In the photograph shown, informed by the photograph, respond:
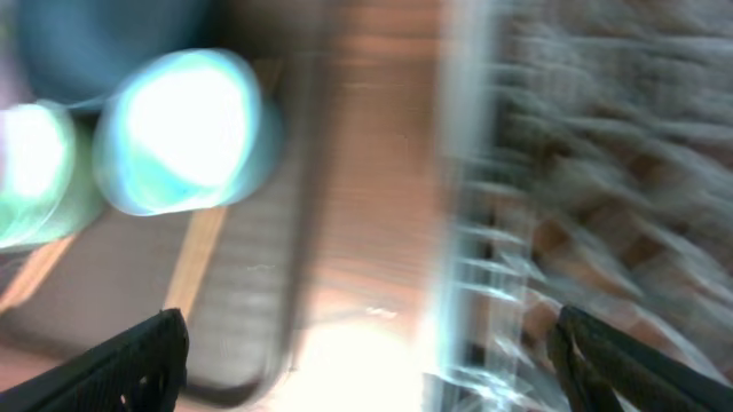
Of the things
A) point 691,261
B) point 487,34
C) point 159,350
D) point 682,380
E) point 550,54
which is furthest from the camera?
point 487,34

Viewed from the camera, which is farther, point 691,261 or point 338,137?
point 338,137

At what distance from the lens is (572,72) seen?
0.243m

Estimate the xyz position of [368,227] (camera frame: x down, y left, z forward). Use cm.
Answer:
(1.7, -0.4, 27.3)

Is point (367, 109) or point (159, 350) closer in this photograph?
point (159, 350)

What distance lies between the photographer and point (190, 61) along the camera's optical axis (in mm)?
270

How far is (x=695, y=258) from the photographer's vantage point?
0.215 meters

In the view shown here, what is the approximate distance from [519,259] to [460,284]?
4.1 cm

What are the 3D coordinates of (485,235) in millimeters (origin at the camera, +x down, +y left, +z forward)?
(21, -81, 247)

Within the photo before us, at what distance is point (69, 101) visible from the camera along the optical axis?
0.975 ft

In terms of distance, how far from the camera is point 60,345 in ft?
1.056

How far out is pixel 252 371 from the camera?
0.277 meters

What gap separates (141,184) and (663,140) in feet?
1.148

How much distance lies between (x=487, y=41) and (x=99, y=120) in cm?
32.6

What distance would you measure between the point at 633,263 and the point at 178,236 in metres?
0.330

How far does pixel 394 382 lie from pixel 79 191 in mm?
286

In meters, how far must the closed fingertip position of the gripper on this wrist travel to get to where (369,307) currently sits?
0.175

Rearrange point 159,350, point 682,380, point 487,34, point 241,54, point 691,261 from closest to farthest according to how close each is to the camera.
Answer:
point 682,380 → point 159,350 → point 691,261 → point 487,34 → point 241,54

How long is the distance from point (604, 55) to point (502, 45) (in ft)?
0.210

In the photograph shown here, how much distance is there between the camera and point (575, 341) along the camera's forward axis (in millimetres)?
86

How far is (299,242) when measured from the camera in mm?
282

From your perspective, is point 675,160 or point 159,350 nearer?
point 159,350

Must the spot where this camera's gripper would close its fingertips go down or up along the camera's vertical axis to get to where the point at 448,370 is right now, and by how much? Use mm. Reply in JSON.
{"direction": "down", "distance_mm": 74}

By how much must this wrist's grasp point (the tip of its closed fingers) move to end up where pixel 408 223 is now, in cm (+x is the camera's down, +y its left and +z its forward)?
(-2.1, -3.3, 17.2)

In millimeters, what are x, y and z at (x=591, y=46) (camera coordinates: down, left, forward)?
(-104, -150, 241)

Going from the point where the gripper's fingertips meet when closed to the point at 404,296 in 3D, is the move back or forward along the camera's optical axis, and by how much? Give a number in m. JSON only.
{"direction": "forward", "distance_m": 0.165}

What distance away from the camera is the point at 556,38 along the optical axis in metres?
0.249
